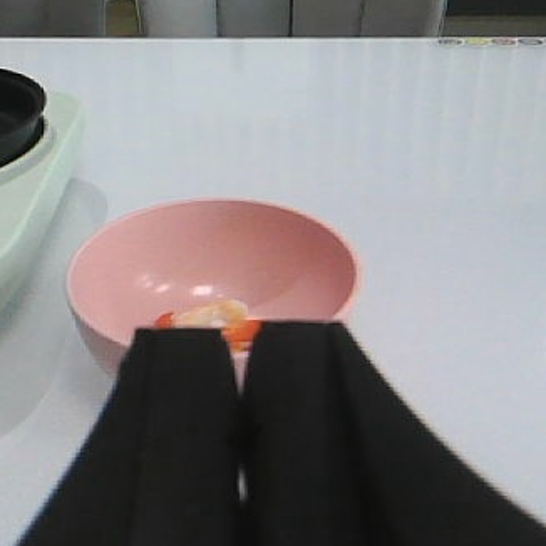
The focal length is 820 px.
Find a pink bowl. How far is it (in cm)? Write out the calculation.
Position in the image: (210, 265)
Edges: (69, 300), (343, 240)
Size in pixels = sqrt((343 - 69)^2 + (300 - 240)^2) = 280 px
Physical size ≈ 13.2 cm
Depth = focal length * physical size / size in pixels = 820 * 13.2 / 280 = 38.7 cm
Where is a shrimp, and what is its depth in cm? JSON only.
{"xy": [215, 315], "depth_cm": 39.7}
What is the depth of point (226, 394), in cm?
9.4
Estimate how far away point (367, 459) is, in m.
0.081
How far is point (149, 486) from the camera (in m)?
0.078
